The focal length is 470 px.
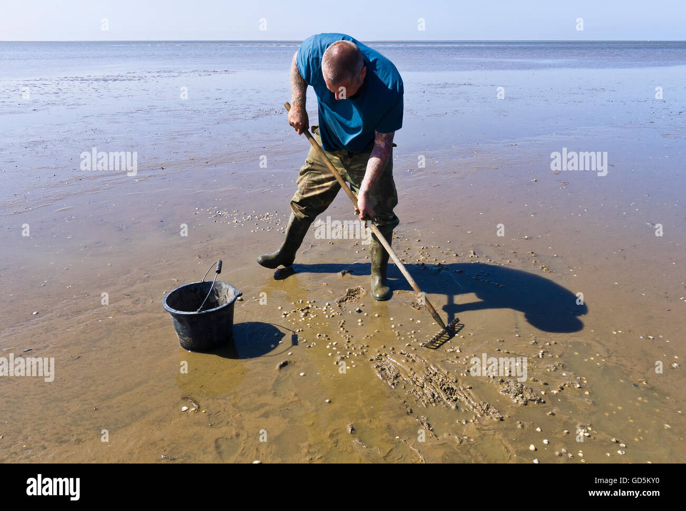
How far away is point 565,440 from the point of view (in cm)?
279

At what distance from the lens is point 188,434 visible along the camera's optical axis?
2.85 m

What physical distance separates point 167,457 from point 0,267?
3.32 metres

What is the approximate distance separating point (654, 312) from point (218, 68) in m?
27.2

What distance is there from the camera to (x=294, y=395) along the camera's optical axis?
10.4ft

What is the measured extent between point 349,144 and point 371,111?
43cm

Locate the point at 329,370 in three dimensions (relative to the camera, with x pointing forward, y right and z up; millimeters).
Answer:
(3432, -99, -853)

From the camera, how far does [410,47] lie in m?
63.6

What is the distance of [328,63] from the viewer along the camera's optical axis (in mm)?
3240

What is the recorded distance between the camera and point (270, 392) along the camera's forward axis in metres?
3.21

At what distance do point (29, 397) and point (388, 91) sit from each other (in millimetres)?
3295

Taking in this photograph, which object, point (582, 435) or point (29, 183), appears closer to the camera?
point (582, 435)

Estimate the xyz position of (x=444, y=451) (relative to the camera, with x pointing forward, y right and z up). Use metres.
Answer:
(2.71, 0.59, -1.14)

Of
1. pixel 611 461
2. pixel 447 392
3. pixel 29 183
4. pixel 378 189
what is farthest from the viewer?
pixel 29 183

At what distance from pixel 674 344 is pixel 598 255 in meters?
1.58

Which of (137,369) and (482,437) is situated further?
(137,369)

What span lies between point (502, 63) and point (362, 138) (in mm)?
31938

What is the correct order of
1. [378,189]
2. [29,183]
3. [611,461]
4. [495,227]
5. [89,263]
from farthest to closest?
1. [29,183]
2. [495,227]
3. [89,263]
4. [378,189]
5. [611,461]

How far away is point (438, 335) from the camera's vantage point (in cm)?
375

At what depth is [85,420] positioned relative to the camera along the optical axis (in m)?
2.98

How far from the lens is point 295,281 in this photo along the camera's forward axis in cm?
469

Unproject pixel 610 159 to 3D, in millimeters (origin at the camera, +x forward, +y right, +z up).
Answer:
(8219, 4724, 1697)

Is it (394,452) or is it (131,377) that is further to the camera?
(131,377)
